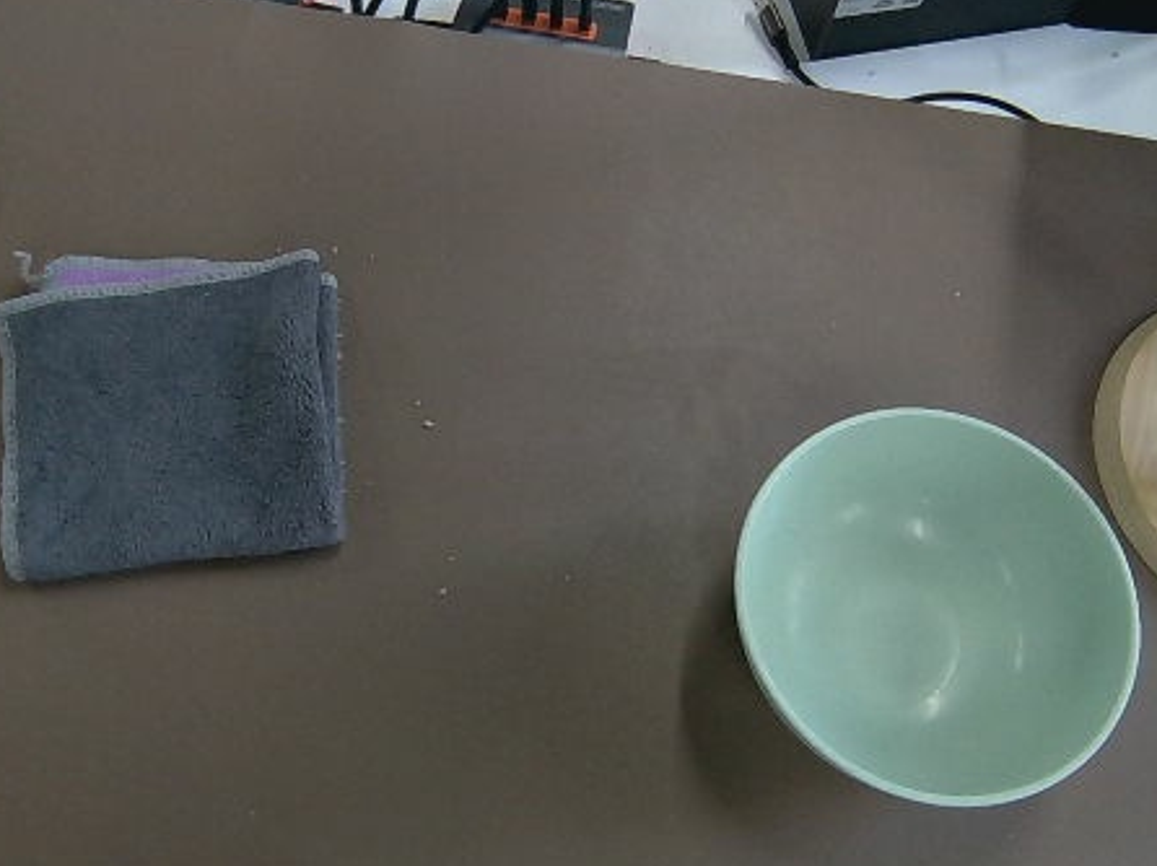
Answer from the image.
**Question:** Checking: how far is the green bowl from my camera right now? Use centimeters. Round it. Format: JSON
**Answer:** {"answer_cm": 44}

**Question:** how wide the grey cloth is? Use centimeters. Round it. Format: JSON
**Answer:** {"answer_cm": 12}

